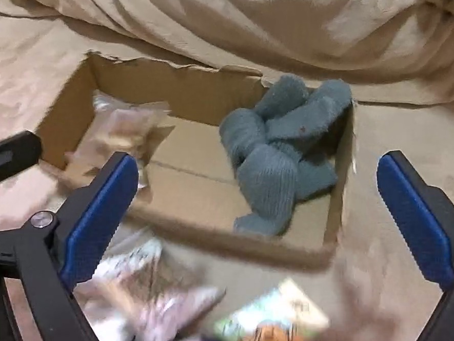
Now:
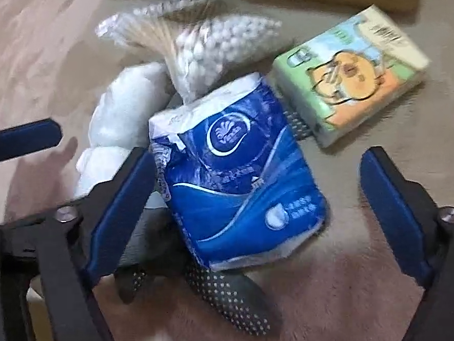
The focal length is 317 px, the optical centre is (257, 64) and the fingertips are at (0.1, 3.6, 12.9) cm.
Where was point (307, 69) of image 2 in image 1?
[237, 338]
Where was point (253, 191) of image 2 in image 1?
out of view
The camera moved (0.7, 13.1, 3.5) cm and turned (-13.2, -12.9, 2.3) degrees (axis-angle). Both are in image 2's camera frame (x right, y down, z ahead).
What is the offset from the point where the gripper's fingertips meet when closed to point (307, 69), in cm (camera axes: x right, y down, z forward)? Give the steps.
Same point in image 1: (237, 338)
Lens distortion: too large to triangulate
Depth ≈ 14.1 cm
Right of the camera = (x - centre x) × depth / focal length = (307 - 257) × 14.1 / 317 = 2.2 cm
Down from the camera = (y - centre y) × depth / focal length = (69 - 64) × 14.1 / 317 = 0.2 cm
From the fingertips = (right, down, depth) - fingertips = (2.2, 0.2, 14.1) - (0.1, 3.6, 12.9) = (2.1, -3.4, 1.2) cm
Between the fingers? no
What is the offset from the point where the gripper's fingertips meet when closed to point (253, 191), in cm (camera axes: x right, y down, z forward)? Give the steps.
Same point in image 1: out of view, so can't triangulate
Depth ≈ 11.6 cm
Right of the camera ≈ -0.2 cm
Down from the camera ≈ 4.9 cm
From the fingertips = (right, down, depth) - fingertips = (-0.2, 4.9, 11.6) - (0.1, 3.6, 12.9) = (-0.3, 1.3, -1.3) cm
Between the fingers? yes
